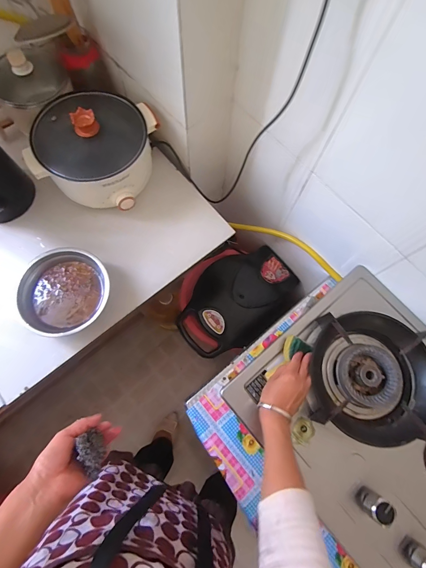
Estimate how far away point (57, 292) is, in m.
0.587
